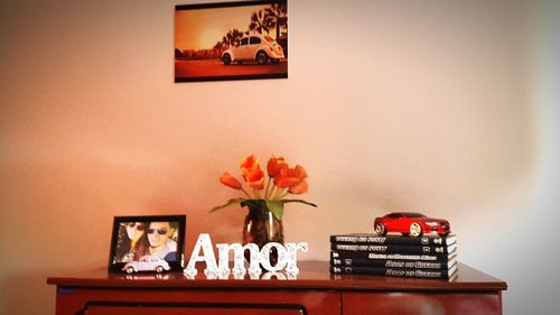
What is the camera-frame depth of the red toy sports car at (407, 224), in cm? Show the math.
Edges: (373, 224), (450, 226)
Real span across the view ≈ 22.4 cm
Span in the image = √((450 - 373)² + (226 - 224)²) = 77 px
Focal length ≈ 480 px
Depth = focal length · real span / span in the image = 480 · 22.4 / 77 = 139.6 cm
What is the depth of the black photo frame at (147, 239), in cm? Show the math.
Edges: (110, 243), (185, 243)
Real span across the view ≈ 24.1 cm
Span in the image = 185 - 110 = 75 px
Depth = focal length · real span / span in the image = 480 · 24.1 / 75 = 154.2 cm
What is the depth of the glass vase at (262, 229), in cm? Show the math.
Edges: (246, 201), (273, 265)
Real span across the view ≈ 21.9 cm
Span in the image = √((273 - 246)² + (265 - 201)²) = 69 px
Depth = focal length · real span / span in the image = 480 · 21.9 / 69 = 152.3 cm
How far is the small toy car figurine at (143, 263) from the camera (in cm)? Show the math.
Edges: (121, 268), (170, 267)
Real span across the view ≈ 14.9 cm
Span in the image = √((170 - 121)² + (268 - 267)²) = 49 px
Depth = focal length · real span / span in the image = 480 · 14.9 / 49 = 146.0 cm
